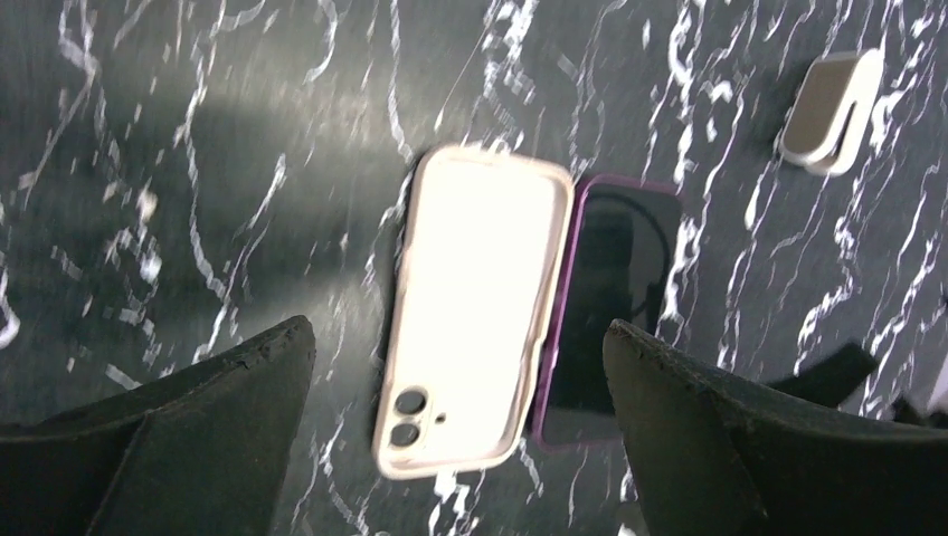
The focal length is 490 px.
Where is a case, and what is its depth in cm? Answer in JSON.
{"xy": [475, 324], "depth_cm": 22.7}
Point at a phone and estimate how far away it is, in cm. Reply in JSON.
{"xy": [609, 296], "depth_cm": 25.8}
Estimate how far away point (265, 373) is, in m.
0.115
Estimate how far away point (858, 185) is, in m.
0.336
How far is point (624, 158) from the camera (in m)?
0.244
